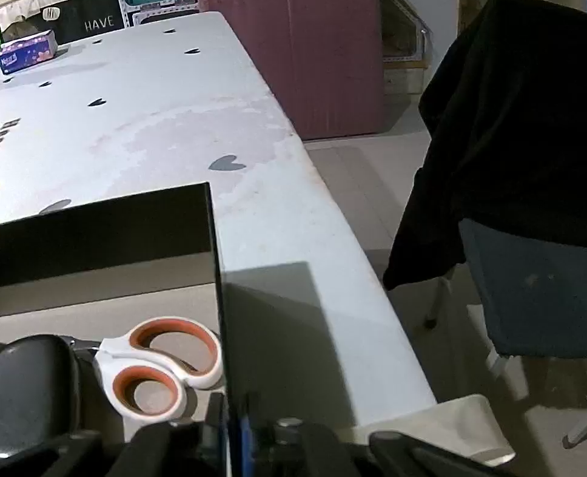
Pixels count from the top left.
From the camera, how far is pixel (x=151, y=145)?
A) 41.4 centimeters
B) 68.7 centimeters
Answer: A)
From the camera, how far is pixel (x=39, y=278)?
A) 23.4 centimeters
B) 15.1 centimeters
Answer: A)
From the camera, how far is pixel (x=23, y=280)?
A) 49.7 centimeters
B) 106.6 centimeters
C) 23.2 centimeters
D) 10.8 centimeters
Answer: C)
From the camera, how far is pixel (x=6, y=434)?
A) 15.0 centimeters
B) 8.4 centimeters
Answer: A)
From the camera, how far is pixel (x=266, y=54)?
A) 302.3 centimeters
B) 166.6 centimeters
C) 91.8 centimeters
Answer: B)
From the camera, how far is pixel (x=405, y=64)?
A) 207.8 centimeters
B) 144.8 centimeters
C) 427.7 centimeters
D) 298.1 centimeters
Answer: A)
Is the camera more than 50 centimeters away from pixel (x=46, y=205)?
A) Yes
B) No
Answer: B)
Now find how far pixel (x=23, y=280) is from pixel (x=39, y=278).
Answer: 1.1 centimeters
